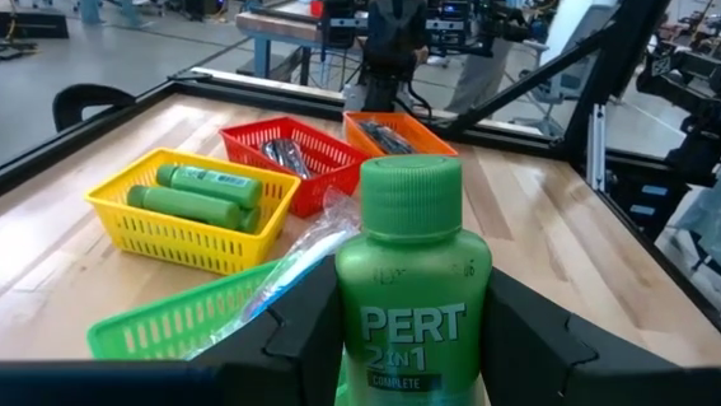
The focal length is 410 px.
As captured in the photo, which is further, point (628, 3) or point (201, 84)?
point (201, 84)

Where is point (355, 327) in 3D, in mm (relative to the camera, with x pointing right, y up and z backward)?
(-1, -27, -90)

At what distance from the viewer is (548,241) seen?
0.49m

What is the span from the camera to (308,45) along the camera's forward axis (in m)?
1.63

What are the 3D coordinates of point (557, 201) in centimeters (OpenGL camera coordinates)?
(28.9, 0.2, -59.6)

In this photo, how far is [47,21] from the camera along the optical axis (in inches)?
128.96

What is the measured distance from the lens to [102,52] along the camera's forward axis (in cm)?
333.1

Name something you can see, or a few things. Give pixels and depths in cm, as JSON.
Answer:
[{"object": "bright green PERT bottle", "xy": [412, 315], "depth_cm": 8.5}]

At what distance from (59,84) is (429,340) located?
3336 mm

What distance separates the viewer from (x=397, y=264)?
86mm

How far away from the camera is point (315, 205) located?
460mm

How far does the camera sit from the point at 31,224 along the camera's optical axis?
1.240 ft

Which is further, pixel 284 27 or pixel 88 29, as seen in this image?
pixel 88 29

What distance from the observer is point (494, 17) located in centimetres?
161.8

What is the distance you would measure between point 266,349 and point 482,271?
0.05 meters

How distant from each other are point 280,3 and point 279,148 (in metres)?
1.72

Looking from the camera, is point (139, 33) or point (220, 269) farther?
point (139, 33)

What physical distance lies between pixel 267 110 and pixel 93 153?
293mm
